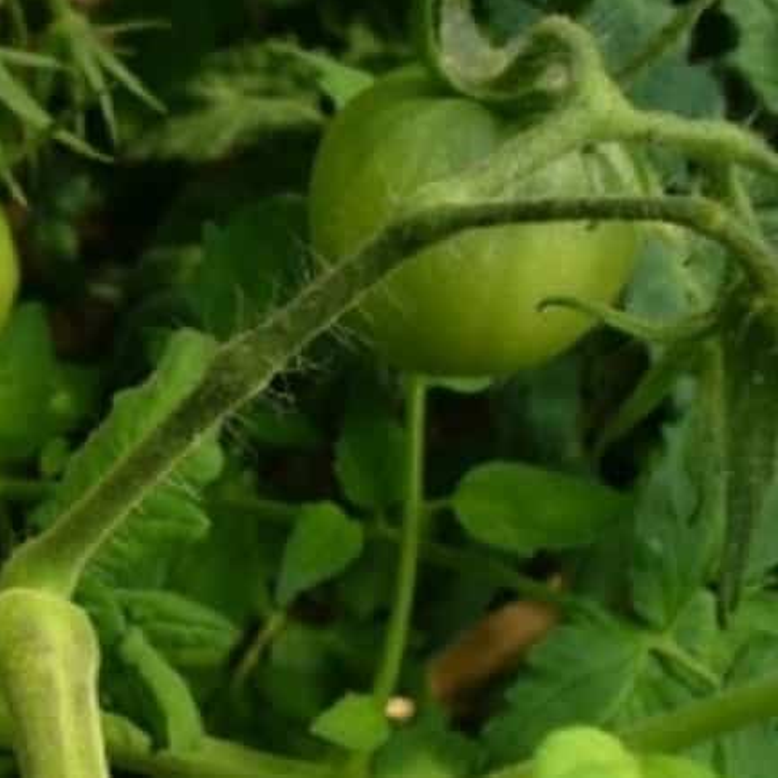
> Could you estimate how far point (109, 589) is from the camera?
Approximately 658 mm.
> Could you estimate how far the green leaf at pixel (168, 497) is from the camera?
Approximately 635 mm.
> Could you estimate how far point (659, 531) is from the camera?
Approximately 704 mm.
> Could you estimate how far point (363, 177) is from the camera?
Approximately 623 mm.
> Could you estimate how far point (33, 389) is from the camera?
Approximately 775 mm.
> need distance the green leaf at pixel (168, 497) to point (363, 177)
Approximately 62 mm.
